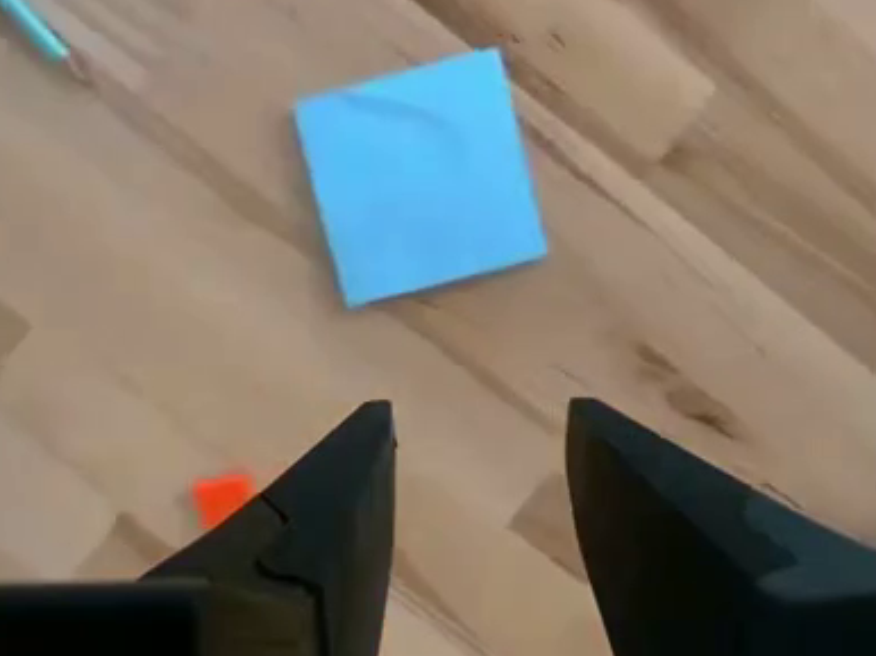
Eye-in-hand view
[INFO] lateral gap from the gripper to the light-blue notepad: 0.01 meters to the left
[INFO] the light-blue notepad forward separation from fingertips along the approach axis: 0.17 meters
